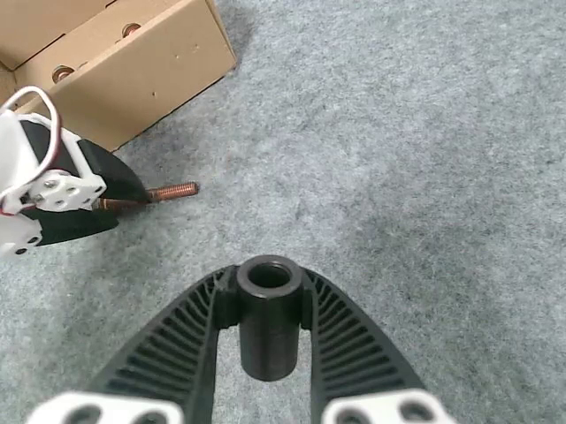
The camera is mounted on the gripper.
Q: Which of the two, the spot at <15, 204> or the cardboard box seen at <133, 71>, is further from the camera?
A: The cardboard box seen at <133, 71>.
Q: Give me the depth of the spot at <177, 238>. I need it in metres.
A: 0.271 metres.
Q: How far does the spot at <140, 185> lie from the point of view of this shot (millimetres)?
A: 248 millimetres.
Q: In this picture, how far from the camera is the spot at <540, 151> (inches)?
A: 9.2 inches.
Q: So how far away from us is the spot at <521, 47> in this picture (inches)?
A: 10.6 inches.
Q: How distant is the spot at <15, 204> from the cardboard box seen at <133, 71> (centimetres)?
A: 14.4 centimetres.
